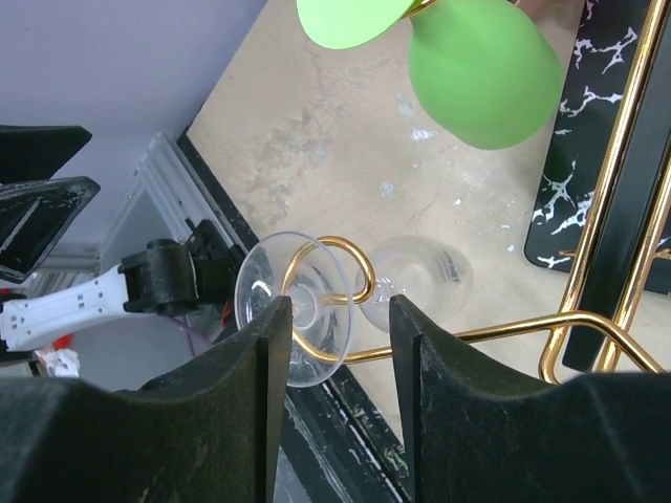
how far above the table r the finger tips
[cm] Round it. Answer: About 30 centimetres
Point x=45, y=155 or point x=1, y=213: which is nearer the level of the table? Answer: Point x=45, y=155
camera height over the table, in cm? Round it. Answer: About 42 centimetres
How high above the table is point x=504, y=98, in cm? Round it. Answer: About 18 centimetres
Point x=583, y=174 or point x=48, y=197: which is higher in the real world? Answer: Point x=48, y=197
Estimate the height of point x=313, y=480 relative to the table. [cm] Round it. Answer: About 0 centimetres
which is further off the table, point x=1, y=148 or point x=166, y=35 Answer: Point x=1, y=148
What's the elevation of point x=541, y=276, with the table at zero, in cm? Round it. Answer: About 0 centimetres
